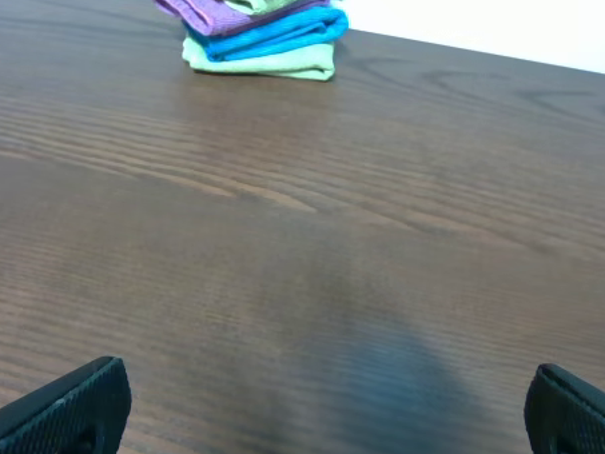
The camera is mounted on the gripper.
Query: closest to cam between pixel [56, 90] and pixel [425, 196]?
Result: pixel [425, 196]
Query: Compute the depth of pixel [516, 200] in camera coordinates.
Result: Its depth is about 0.347 m.
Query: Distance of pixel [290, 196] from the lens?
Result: Looks like 0.330 m.
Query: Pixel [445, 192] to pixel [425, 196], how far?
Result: It comes to 0.020 m.
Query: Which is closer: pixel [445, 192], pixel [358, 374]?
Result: That's pixel [358, 374].
